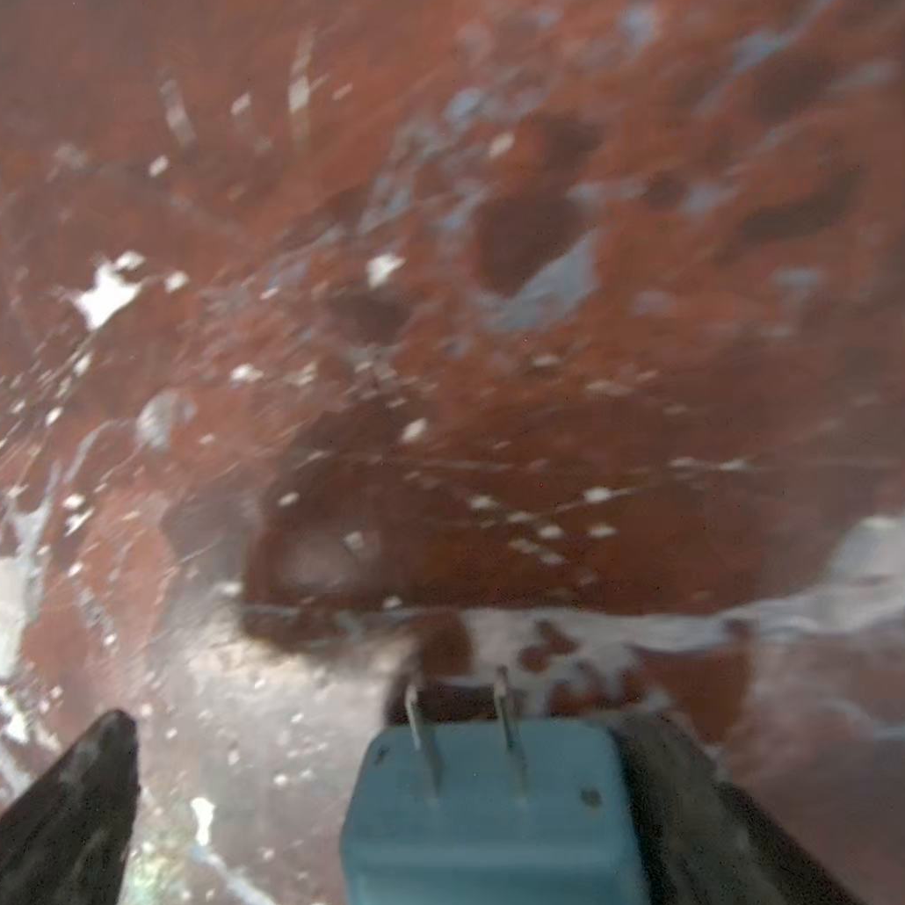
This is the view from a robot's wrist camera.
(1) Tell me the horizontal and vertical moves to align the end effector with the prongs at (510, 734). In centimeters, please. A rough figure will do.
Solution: Right: 2 centimeters and up: 0 centimeters.
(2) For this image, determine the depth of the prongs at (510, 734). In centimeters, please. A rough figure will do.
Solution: 9 centimeters.
